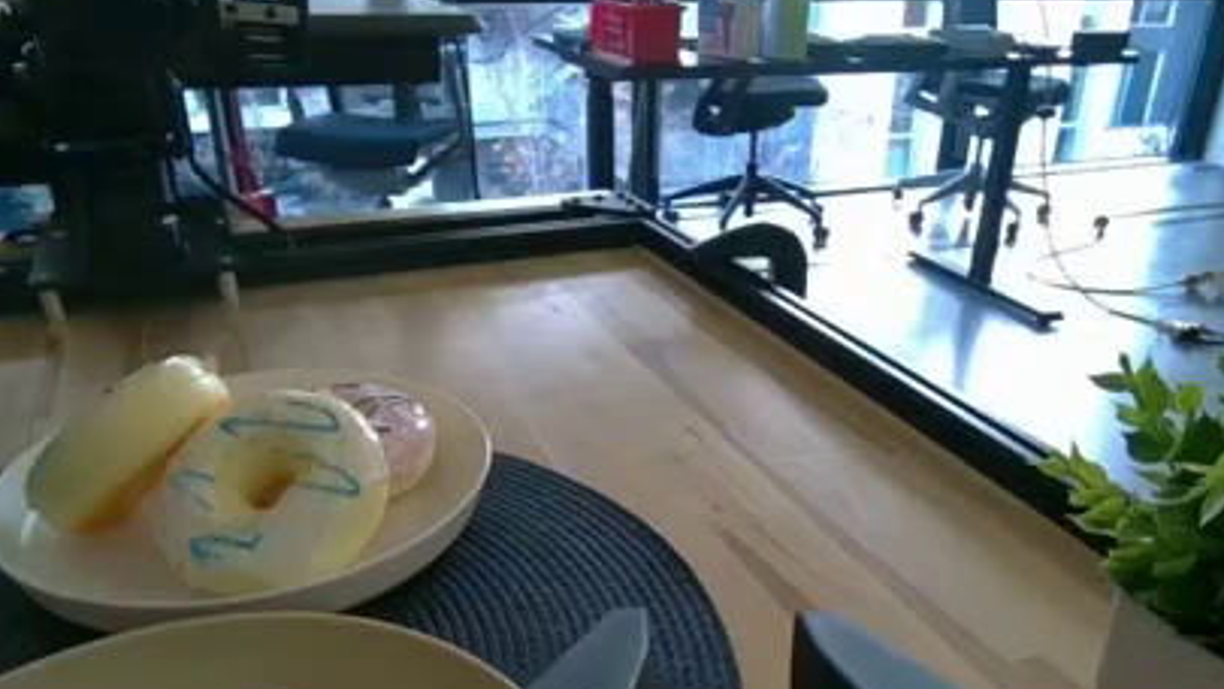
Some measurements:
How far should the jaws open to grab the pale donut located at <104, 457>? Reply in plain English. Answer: The real width of the pale donut located at <104, 457> is roughly 3.2 cm.
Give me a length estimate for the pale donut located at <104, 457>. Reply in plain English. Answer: The longest measurement of the pale donut located at <104, 457> is around 8.0 cm.
